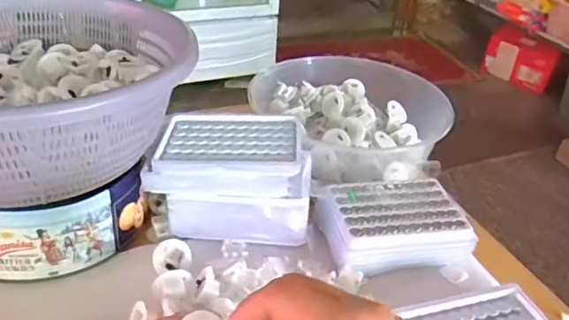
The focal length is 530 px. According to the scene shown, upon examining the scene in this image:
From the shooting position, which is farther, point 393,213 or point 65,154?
point 393,213

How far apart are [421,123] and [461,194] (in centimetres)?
136.6

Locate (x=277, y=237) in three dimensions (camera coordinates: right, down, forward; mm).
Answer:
(-6, 73, 494)

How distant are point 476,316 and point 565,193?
1.717 metres

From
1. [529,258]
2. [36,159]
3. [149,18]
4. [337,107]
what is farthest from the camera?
[529,258]

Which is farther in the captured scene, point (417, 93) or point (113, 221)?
point (417, 93)

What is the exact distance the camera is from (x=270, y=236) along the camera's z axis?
0.494 m

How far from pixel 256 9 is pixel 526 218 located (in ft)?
4.311

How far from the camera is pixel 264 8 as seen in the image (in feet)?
7.166

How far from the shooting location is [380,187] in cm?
53.1

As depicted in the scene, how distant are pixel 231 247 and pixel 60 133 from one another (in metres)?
0.181

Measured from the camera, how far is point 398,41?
2846 millimetres

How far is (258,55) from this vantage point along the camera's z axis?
7.511 ft

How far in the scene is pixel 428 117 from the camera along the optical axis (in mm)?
663

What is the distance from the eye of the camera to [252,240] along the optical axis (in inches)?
19.63

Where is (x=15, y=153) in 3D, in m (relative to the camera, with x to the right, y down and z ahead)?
(-0.203, -0.005, 0.396)

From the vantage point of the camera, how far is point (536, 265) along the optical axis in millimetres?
1630

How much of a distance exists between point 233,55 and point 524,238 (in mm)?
1361

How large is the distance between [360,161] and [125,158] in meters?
0.267

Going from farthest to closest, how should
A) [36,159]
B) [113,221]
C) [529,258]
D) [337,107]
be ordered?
1. [529,258]
2. [337,107]
3. [113,221]
4. [36,159]

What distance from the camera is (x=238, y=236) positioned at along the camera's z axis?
0.497 meters

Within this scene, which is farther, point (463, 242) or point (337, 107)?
point (337, 107)

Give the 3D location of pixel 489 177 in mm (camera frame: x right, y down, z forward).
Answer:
(759, 64, 1945)
